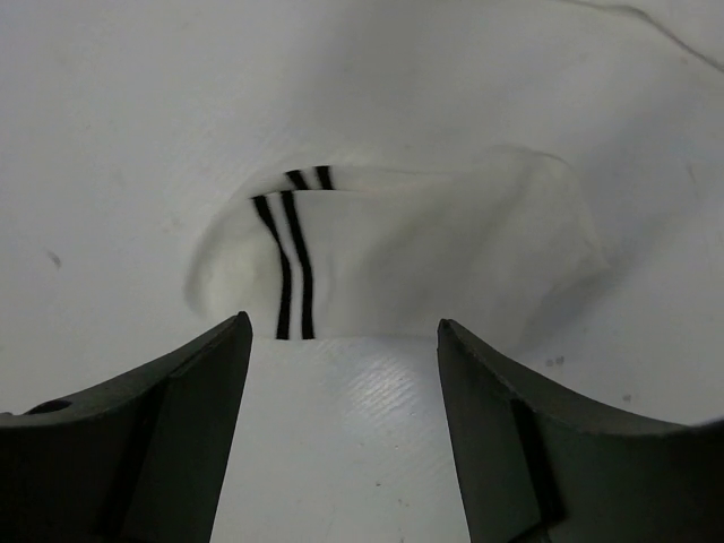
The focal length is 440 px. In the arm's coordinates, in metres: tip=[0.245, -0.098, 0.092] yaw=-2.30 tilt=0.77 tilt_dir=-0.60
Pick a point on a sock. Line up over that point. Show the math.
Sock: pixel (343, 251)
Where the gripper would land: (370, 290)
Gap right in the picture ≈ -0.014 m
Gap up in the picture ≈ 0.021 m
Picture right, in the arm's axes = (cos(yaw), sin(yaw)) = (cos(-2.30), sin(-2.30)) = (-0.666, -0.746)
Picture up, in the arm's axes = (-sin(yaw), cos(yaw)) = (0.746, -0.666)
Move = gap right · picture right + gap up · picture up = -0.014 · (-0.666, -0.746) + 0.021 · (0.746, -0.666) = (0.025, -0.004) m
New position = tip + move = (0.245, -0.098) + (0.025, -0.004) = (0.270, -0.102) m
Length of the move = √(0.025² + (-0.004)²) = 0.025 m
Lined up to begin with (within 0.02 m)? 0.025 ≥ 0.02, so no
